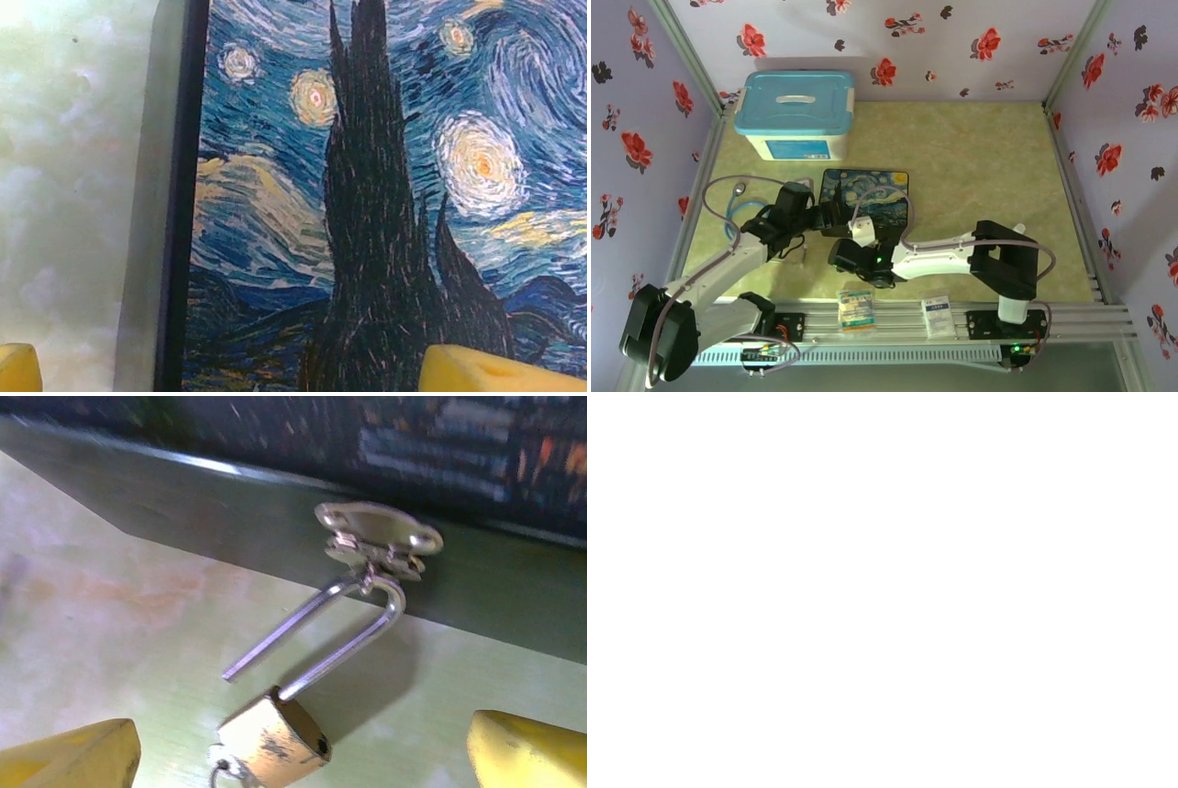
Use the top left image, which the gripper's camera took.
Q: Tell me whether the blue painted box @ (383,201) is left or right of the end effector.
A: To center on the blue painted box @ (383,201), the arm must translate right.
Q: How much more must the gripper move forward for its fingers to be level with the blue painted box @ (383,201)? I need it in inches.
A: In the pointing direction, the distance still to close between the jaws and the blue painted box @ (383,201) is 1.4 inches.
